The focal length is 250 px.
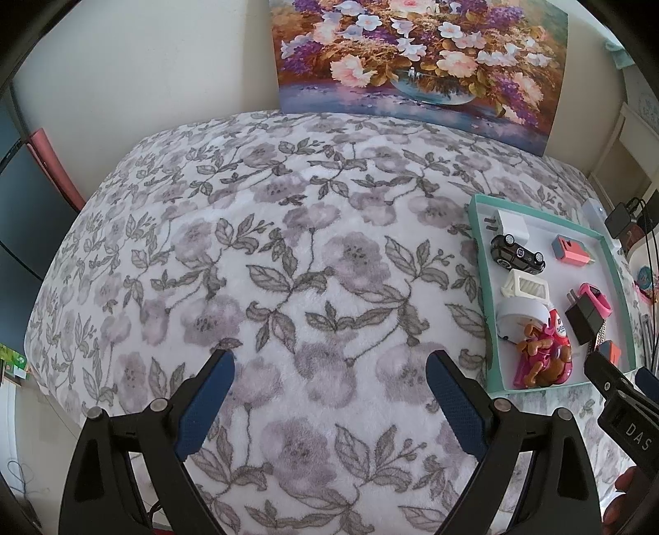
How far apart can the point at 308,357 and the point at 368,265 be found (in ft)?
0.36

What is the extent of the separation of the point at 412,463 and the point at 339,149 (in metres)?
0.41

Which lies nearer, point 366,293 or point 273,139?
point 366,293

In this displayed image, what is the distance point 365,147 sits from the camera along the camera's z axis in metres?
0.36

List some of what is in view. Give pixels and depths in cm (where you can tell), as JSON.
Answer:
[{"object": "tray", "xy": [483, 264], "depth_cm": 22.6}, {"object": "dog toy", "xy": [543, 358]}, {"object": "blanket", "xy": [247, 267], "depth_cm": 26.8}]

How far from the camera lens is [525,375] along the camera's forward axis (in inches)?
6.89

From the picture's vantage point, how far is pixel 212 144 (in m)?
0.42

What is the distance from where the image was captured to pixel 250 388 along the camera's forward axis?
20.6 cm

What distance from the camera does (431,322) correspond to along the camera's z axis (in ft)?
0.74

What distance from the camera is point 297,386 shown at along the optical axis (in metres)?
0.21

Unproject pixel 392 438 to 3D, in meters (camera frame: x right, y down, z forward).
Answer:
(0.054, 0.130, 0.178)

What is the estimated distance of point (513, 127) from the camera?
1.114ft

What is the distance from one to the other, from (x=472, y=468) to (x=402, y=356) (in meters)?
0.13

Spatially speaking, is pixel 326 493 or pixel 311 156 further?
pixel 311 156

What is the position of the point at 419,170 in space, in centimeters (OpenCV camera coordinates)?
(13.3, -16.3, 32.6)

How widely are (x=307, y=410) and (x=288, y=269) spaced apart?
14.2cm

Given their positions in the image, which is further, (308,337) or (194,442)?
(308,337)

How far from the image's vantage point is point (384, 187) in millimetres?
312
